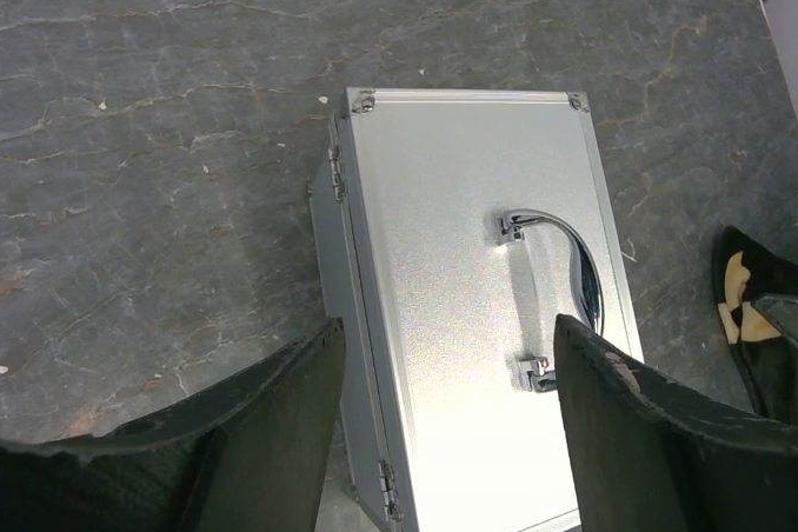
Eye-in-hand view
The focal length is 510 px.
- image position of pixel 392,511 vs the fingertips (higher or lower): lower
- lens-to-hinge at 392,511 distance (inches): 10.4
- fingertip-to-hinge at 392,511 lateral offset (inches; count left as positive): +1.2
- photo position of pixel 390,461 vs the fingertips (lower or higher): lower
